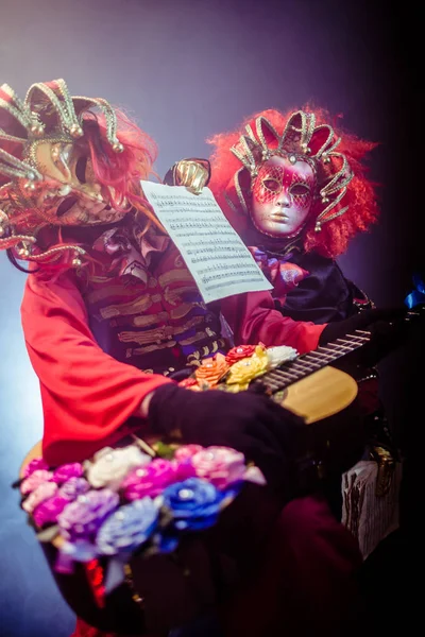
[request] How wide does the mask with gold detail located at (290, 174) measure in millimetres?
[reply] 309 mm
[request] between the sheet music and the mask with gold detail located at (290, 174) which is further from camera
[reply] the mask with gold detail
[request] Estimate the actual length of the sheet music. Answer in millimetres.
[reply] 307 mm
